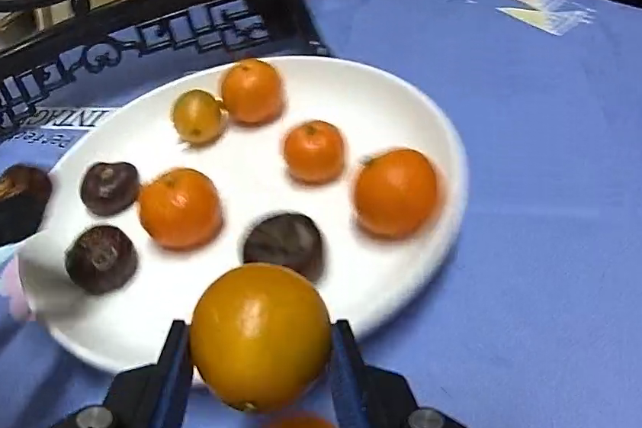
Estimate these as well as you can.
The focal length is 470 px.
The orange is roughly 4 centimeters across.
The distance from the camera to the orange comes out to 11 centimeters.
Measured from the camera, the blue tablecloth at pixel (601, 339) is 16 centimeters away.
